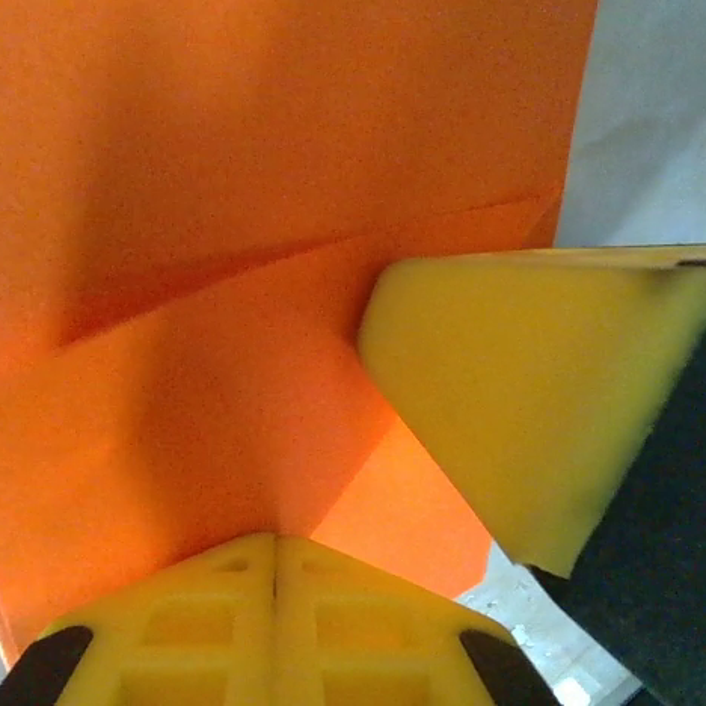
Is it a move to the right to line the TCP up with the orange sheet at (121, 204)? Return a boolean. False
